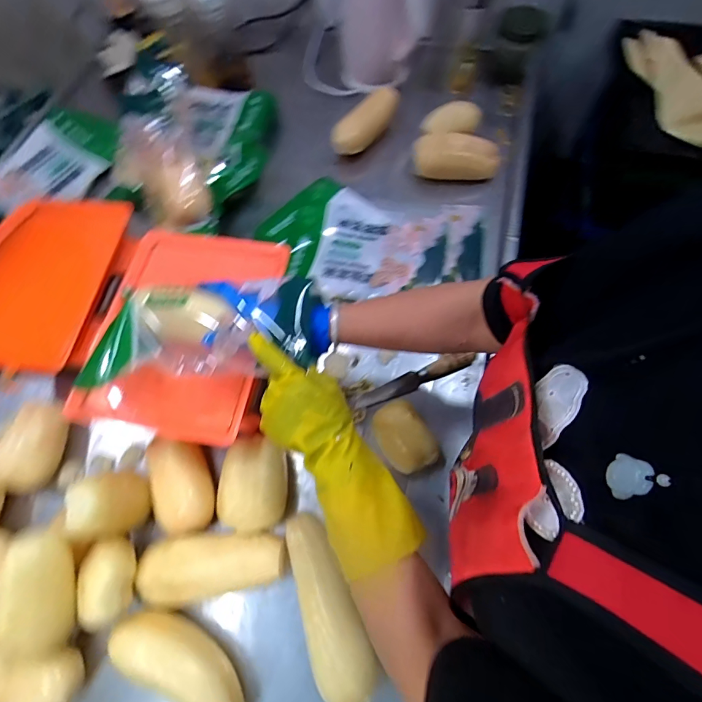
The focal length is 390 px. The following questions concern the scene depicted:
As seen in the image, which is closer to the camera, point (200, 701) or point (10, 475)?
point (200, 701)

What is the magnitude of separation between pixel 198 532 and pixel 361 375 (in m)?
0.316

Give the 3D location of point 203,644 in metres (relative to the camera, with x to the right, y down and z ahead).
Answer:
(-0.183, 0.363, 0.480)

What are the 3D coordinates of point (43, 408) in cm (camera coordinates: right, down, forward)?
(-46.2, 8.7, 58.2)

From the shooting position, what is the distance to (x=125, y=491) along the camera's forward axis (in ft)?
1.695

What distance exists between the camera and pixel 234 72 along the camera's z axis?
2.705ft

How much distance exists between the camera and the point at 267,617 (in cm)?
50.3

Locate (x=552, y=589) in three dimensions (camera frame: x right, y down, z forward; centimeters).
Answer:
(10.5, 12.4, 20.1)

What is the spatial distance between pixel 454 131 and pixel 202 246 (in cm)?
50.1

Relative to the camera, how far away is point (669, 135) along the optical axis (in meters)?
0.654

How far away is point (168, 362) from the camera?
1.568ft

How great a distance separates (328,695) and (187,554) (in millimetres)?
224

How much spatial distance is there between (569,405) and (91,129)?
1001mm

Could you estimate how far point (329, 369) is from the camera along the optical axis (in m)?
0.618

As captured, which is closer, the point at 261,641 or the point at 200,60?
the point at 261,641

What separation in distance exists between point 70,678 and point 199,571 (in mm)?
193

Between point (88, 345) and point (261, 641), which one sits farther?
point (88, 345)

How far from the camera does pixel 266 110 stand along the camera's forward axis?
2.573 feet

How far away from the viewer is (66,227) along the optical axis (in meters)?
0.565

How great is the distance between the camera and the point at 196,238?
579 mm

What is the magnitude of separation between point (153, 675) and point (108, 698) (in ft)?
0.526

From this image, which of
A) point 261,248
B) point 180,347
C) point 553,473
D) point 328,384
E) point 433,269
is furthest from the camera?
point 433,269

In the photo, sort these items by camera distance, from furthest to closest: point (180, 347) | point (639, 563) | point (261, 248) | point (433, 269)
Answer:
point (433, 269) > point (261, 248) > point (180, 347) > point (639, 563)
